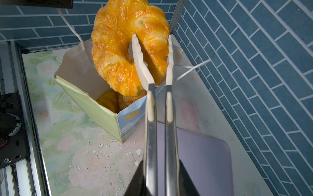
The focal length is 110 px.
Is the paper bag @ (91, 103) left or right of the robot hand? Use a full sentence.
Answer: Relative to the end effector, the paper bag @ (91, 103) falls on the left.
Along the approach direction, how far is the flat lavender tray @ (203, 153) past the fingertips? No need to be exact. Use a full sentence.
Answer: Looking down the gripper's axis, the fingertips are behind the flat lavender tray @ (203, 153) by 263 millimetres.
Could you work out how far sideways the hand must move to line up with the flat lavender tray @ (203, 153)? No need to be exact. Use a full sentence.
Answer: The lateral shift required before the jaws line up with the flat lavender tray @ (203, 153) is 189 millimetres right.
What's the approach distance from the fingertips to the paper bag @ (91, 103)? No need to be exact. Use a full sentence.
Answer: Measured along the approach axis, the fingertips are short of the paper bag @ (91, 103) by 103 millimetres.
